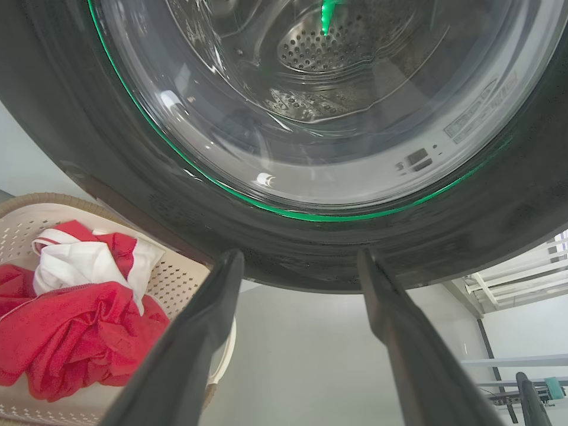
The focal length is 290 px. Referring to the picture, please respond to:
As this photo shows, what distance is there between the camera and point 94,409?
14.09 inches

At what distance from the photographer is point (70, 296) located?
1.130 ft

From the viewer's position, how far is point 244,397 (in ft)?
1.968

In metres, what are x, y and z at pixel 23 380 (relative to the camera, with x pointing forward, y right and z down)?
(0.330, -0.299, 0.192)

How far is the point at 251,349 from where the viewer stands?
2.177ft

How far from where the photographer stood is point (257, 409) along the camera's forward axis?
615 millimetres

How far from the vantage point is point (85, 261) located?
1.264 feet

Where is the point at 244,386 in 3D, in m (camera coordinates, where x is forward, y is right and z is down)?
(0.611, -0.086, 0.375)

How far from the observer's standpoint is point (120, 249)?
0.410 m

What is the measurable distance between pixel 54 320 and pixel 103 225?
0.410 ft

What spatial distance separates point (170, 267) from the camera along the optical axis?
1.494 feet

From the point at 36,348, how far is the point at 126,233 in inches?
6.38

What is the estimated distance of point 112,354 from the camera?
1.154ft

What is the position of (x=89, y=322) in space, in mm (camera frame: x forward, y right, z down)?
(342, -226, 127)
